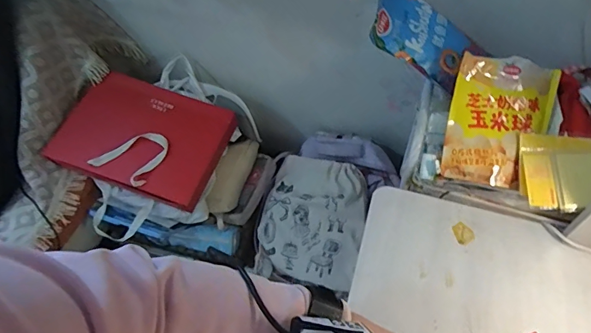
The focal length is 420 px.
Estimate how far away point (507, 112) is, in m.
0.672
